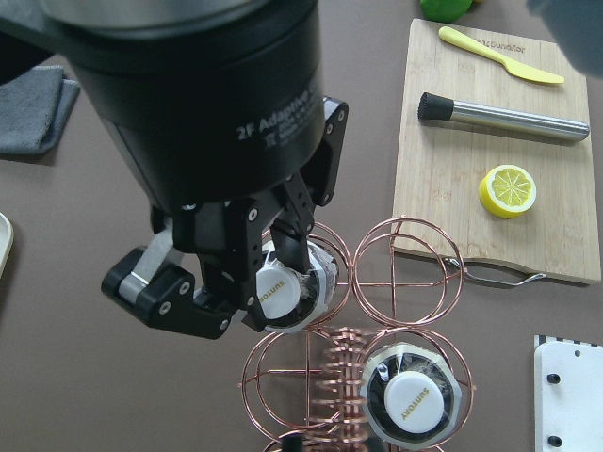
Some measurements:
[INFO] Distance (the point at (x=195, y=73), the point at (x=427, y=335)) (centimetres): 39
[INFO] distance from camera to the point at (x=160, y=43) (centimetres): 11
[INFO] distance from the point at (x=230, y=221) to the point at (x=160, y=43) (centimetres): 9
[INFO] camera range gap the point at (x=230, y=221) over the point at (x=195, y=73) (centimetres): 7
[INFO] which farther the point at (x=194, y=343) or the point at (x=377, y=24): point at (x=377, y=24)
